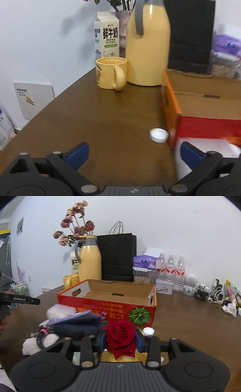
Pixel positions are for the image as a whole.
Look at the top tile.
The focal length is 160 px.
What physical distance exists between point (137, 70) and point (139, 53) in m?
0.051

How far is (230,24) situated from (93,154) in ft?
2.355

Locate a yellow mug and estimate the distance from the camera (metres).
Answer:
(111, 73), 0.425 metres

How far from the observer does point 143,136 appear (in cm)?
27.2

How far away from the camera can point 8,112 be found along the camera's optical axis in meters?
1.218

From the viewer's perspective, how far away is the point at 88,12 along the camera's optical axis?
0.656 metres

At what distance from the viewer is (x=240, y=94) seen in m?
0.385

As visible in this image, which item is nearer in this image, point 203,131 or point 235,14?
point 203,131

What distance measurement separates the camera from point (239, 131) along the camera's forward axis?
0.195 meters

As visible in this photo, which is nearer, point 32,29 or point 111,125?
point 111,125

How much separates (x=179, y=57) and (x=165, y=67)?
4.53 inches

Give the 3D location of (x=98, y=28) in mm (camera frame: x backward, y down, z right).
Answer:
(-509, -245, -83)

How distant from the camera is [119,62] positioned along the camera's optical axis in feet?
1.610

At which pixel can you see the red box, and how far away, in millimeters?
(219, 124), 194 millimeters

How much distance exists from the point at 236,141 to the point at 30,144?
1.241 ft

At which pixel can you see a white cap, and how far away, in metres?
(158, 135), 0.264 metres

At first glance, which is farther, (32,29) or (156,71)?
(32,29)

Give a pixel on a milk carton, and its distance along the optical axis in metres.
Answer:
(107, 37), 0.514 metres

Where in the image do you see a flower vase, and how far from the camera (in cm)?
[123, 21], 50.9 cm

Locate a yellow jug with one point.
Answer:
(147, 45)

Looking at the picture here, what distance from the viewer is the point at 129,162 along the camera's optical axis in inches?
8.70

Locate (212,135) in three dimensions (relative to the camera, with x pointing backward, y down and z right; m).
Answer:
(-0.206, 0.058, 0.142)

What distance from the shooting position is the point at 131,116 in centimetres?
32.9
